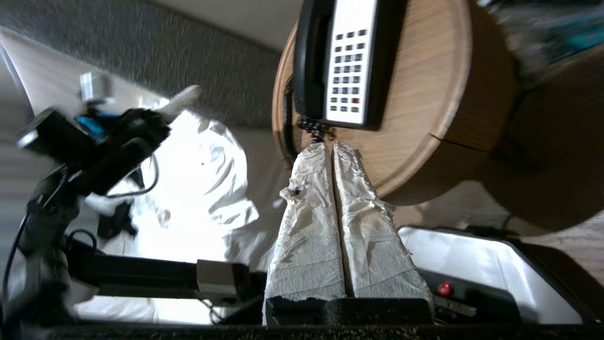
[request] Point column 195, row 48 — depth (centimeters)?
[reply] approximately 81 centimeters
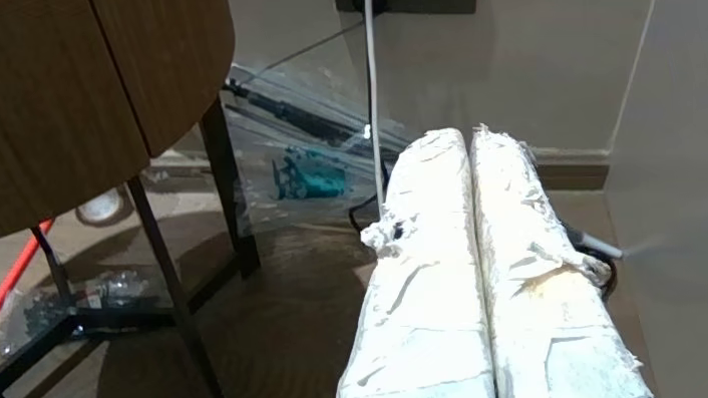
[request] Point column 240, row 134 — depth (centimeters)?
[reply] approximately 90 centimeters
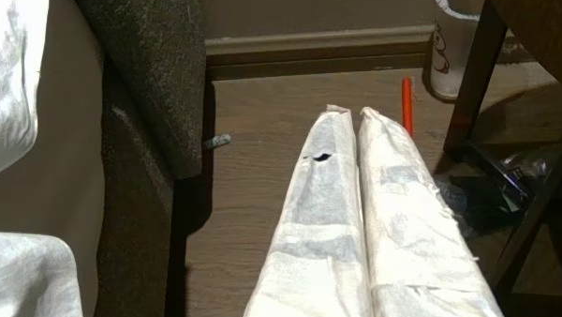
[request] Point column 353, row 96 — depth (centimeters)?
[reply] approximately 99 centimeters
